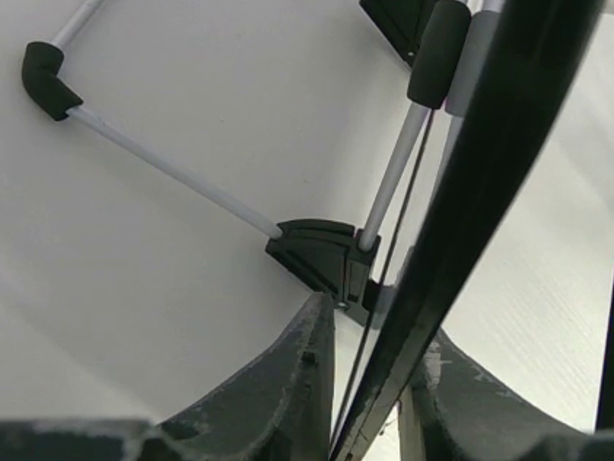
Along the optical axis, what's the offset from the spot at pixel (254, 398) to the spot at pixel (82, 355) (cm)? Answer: 10.6
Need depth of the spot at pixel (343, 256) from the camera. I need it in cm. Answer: 25.0
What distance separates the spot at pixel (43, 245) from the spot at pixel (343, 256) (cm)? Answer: 10.7
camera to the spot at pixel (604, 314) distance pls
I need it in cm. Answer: 41.0
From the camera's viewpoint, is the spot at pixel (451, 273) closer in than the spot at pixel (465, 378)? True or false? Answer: true
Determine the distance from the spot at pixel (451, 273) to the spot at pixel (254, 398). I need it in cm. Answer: 3.9
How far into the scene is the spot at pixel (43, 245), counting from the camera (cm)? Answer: 19.6
